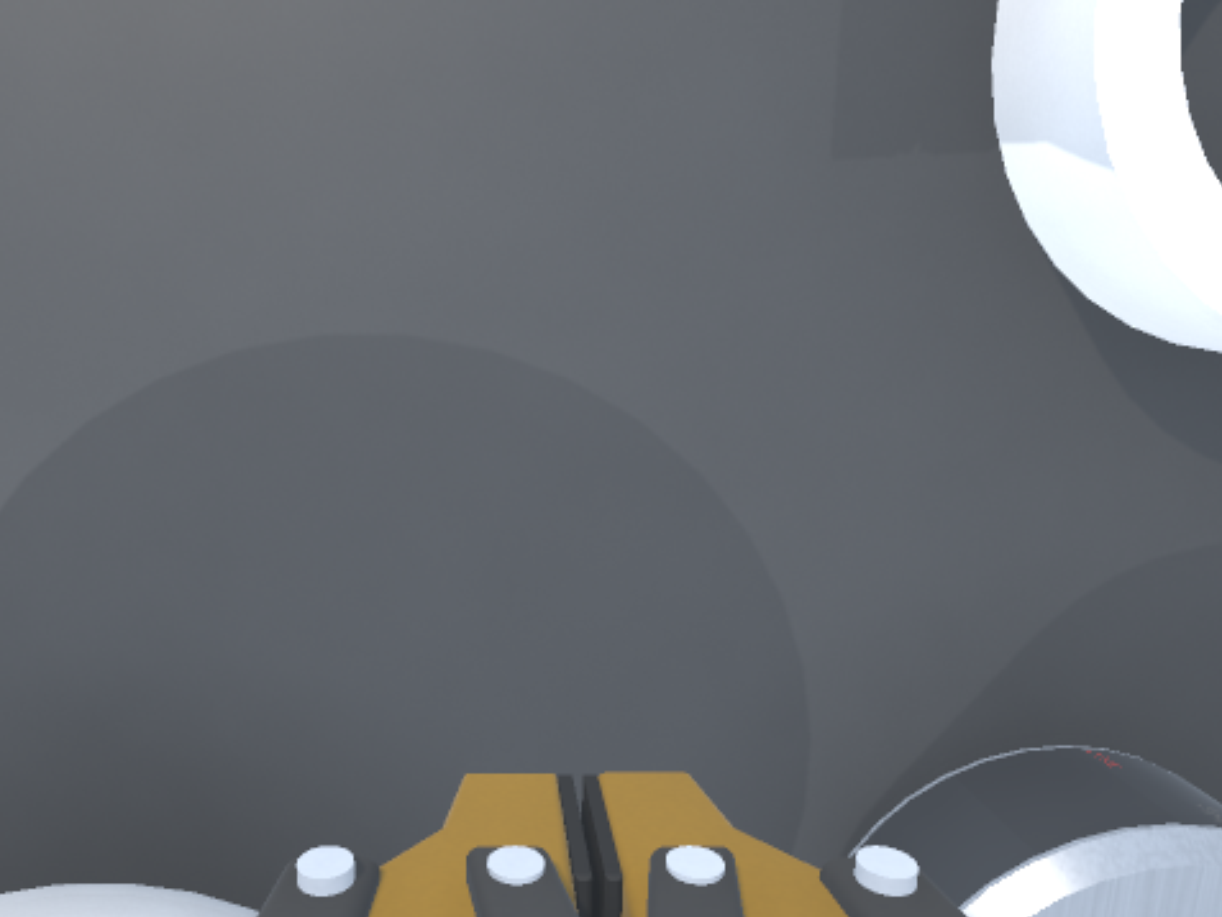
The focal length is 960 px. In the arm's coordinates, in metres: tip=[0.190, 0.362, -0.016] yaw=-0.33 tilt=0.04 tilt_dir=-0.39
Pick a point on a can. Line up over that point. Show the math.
Can: pixel (1123, 910)
Spot straight below the gripper: (518, 631)
Error right in the picture ~ 0.089 m
Error up in the picture ~ -0.033 m
Picture right, in the arm's axes = (cos(yaw), sin(yaw)) = (cos(-0.33), sin(-0.33)) = (0.946, -0.324)
Picture up, in the arm's axes = (-sin(yaw), cos(yaw)) = (0.324, 0.946)
Move = error right * picture right + error up * picture up = 0.089 * (0.946, -0.324) + (-0.033) * (0.324, 0.946) = (0.074, -0.060) m
Target = tip + move = (0.190, 0.362) + (0.074, -0.060) = (0.264, 0.302) m
Length of the move = sqrt(0.074**2 + (-0.060)**2) = 0.095 m
Lined up before the move (within 0.02 m)? 0.095 >= 0.02, so no
